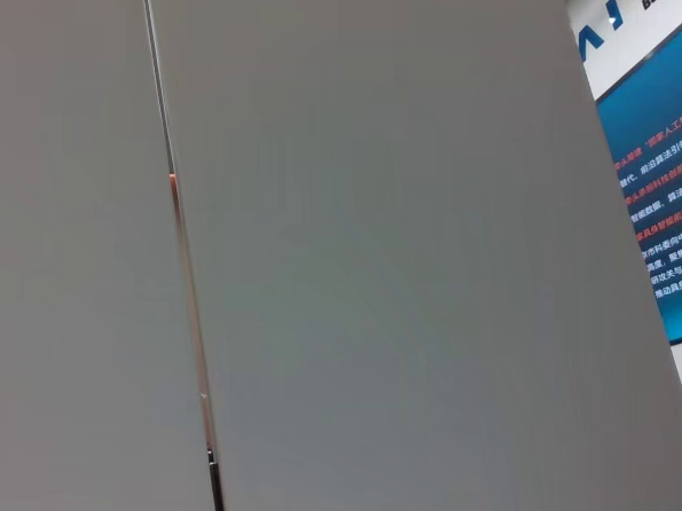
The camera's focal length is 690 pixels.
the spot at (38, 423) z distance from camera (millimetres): 420
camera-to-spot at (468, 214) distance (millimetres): 575
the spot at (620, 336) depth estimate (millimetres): 603
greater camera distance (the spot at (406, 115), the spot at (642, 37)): spot at (642, 37)
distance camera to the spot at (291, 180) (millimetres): 523
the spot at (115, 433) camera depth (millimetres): 433
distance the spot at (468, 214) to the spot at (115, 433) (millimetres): 318
